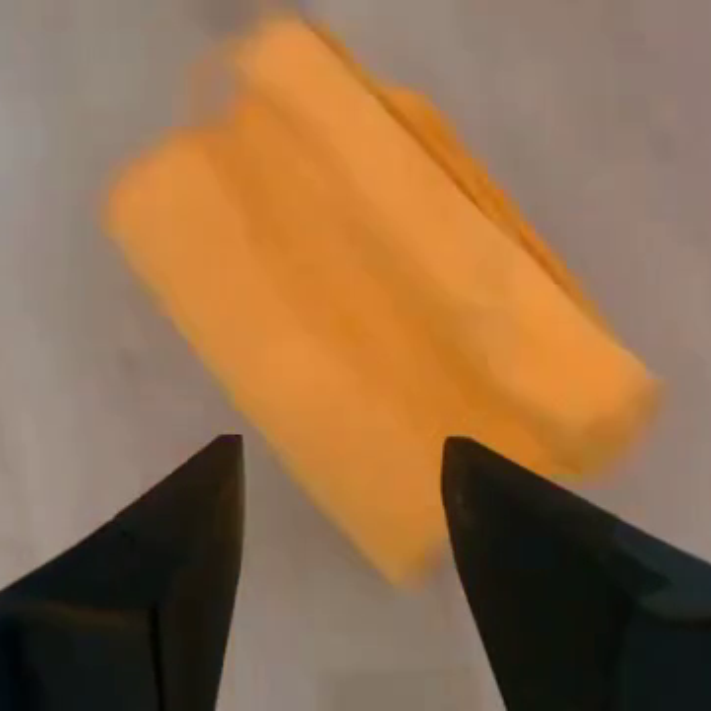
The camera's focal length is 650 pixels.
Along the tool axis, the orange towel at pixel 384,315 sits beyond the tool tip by 0.077m.
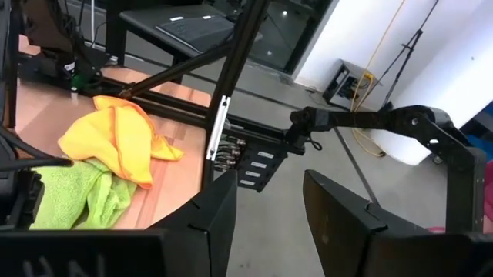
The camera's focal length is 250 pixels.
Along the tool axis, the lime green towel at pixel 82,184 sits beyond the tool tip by 0.244m.
